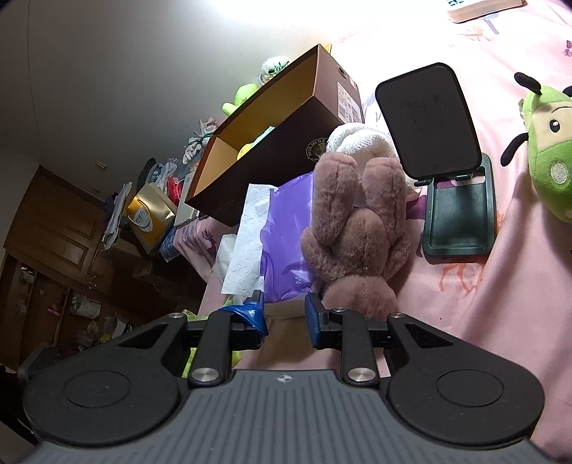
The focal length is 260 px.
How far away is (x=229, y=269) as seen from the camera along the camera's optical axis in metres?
0.300

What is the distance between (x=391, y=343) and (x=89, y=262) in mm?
2859

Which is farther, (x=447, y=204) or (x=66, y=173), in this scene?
(x=66, y=173)

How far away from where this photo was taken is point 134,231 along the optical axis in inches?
40.26

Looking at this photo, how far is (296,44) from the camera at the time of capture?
0.629m

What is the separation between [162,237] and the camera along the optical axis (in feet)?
3.330

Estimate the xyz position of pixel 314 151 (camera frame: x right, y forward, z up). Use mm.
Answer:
(38, 338, 105)

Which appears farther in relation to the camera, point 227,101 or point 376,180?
point 227,101

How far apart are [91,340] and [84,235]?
3.584 feet

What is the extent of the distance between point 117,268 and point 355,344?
9.306 feet

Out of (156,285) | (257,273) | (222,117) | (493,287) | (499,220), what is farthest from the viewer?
(156,285)

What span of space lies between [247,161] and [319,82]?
0.145m

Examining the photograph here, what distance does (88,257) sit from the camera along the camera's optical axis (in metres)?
2.124

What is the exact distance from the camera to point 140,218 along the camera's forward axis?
0.972 meters

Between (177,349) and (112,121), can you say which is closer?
(177,349)

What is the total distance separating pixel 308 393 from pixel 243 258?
250 millimetres

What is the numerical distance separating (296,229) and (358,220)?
8.2 centimetres

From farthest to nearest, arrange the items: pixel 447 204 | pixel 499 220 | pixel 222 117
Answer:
pixel 222 117
pixel 447 204
pixel 499 220

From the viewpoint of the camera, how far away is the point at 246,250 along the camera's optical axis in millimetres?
299

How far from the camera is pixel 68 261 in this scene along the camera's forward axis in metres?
1.956

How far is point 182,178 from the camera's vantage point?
102.1 cm

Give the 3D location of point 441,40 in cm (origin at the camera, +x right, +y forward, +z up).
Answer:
(26.4, 30.5, 32.4)

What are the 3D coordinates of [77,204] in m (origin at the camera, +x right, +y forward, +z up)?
(-2.103, 2.083, 0.276)
